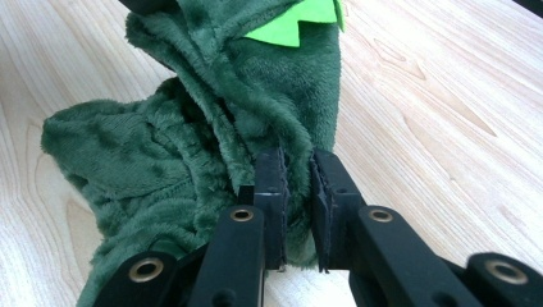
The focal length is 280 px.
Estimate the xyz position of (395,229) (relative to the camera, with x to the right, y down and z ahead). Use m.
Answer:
(0.029, 0.018, 0.065)

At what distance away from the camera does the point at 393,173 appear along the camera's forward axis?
0.198 m

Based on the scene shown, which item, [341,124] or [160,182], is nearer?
[160,182]

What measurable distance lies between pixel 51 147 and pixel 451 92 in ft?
0.973

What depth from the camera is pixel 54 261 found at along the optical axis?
0.153 meters

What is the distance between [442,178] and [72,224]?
0.245m

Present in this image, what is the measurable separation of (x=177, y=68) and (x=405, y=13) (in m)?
0.270

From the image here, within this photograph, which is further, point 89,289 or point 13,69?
point 13,69

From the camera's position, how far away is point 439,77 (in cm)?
24.7

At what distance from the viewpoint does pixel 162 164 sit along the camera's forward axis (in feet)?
0.523

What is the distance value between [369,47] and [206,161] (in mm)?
192

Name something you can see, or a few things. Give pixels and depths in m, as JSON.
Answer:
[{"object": "garment", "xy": [194, 142], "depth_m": 0.161}, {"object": "spikes", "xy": [295, 21], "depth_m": 0.096}]

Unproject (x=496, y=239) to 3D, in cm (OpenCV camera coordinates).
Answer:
(14.8, 5.6, 18.1)

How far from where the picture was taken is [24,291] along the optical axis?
146mm

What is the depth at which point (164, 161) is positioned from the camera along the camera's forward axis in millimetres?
162

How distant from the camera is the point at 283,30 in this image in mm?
96

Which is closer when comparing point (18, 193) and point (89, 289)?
point (89, 289)

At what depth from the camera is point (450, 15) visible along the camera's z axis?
29.1cm
